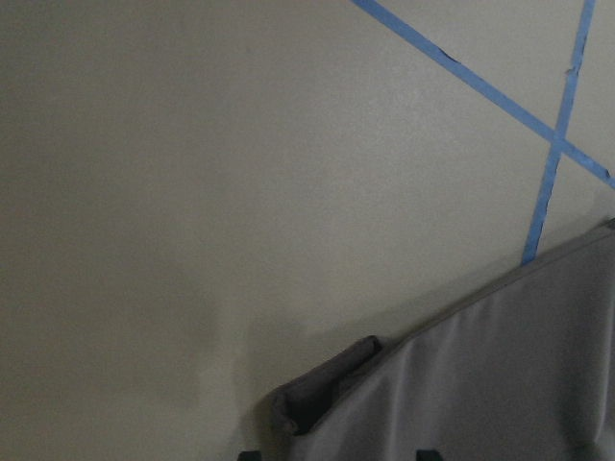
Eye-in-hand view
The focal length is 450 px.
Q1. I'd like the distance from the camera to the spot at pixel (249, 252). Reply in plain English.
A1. Approximately 21.0 cm.

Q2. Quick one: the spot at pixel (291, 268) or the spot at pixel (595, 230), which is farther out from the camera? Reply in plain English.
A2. The spot at pixel (595, 230), it's more distant.

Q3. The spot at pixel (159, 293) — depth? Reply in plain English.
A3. Roughly 19.3 cm from the viewpoint.

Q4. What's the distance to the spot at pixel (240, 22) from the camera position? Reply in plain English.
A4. Looks like 22.4 cm.

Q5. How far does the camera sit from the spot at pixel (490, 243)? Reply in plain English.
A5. Maybe 26.4 cm.

